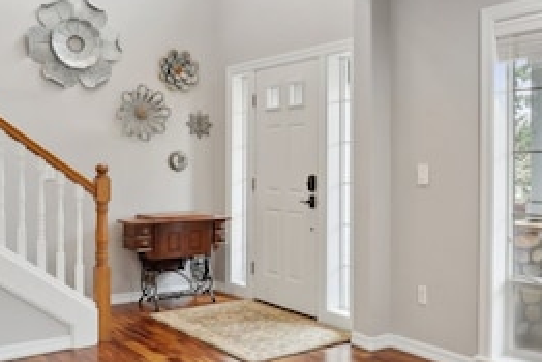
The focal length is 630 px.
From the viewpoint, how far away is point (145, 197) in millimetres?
5843

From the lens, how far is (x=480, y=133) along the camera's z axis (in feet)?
11.4

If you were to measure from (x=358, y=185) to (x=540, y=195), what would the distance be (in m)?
1.25

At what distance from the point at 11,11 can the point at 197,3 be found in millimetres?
1594

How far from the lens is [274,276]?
214 inches

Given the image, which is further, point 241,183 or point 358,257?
point 241,183

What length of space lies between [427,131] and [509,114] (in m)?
0.57

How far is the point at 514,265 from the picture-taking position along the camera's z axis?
11.4 feet

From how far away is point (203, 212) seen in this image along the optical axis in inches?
240

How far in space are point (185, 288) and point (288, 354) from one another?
2.14m

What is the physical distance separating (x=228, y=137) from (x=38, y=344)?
2.55 meters

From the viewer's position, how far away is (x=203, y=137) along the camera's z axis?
6.10m

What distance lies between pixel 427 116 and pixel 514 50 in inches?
28.0

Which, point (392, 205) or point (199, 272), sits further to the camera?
point (199, 272)

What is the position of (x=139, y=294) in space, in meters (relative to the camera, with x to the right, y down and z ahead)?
(-1.13, 1.00, 5.78)

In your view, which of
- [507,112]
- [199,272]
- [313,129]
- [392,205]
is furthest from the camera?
[199,272]

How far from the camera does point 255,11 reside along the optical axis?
562 centimetres

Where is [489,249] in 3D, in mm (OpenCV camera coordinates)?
(1242, 387, 3468)

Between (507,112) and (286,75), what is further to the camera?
(286,75)

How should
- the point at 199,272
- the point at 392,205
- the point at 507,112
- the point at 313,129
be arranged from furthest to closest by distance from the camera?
the point at 199,272 → the point at 313,129 → the point at 392,205 → the point at 507,112

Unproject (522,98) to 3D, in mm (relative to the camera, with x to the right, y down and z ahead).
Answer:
(1410, -463, 3382)

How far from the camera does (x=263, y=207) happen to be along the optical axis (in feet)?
18.3

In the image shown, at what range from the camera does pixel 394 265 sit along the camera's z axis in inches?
164
